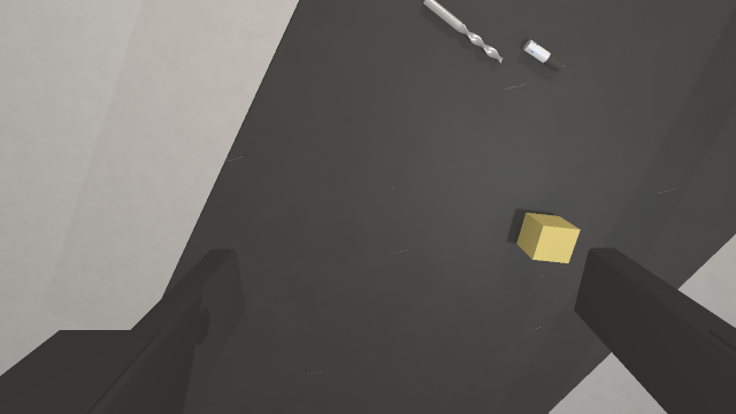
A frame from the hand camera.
<question>Give me the range from the camera to the cube located at (x=547, y=237). Use millimetres. Answer in JSON.</question>
<answer>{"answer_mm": 366}</answer>
<question>How much extra distance from the camera does the surface at (x=182, y=48) have compared with the battery located at (x=543, y=55) in millimetres? Answer in JSON.</question>
<answer>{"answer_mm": 725}</answer>
<question>Give the depth of the surface at (x=589, y=407) relative to the camera. Use millimetres. Answer in JSON.</question>
<answer>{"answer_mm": 1579}</answer>
<question>From where this photo was taken, how far away is the surface at (x=659, y=235) in millimetres? Answer in JSON.</question>
<answer>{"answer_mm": 412}</answer>
<question>Depth estimate for the surface at (x=185, y=85), please. Use millimetres. Answer in JSON.</question>
<answer>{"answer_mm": 1096}</answer>
<question>Is it the surface at (x=280, y=327) or the surface at (x=396, y=28) that's farther from the camera? Answer in JSON.</question>
<answer>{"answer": "surface at (x=280, y=327)"}</answer>
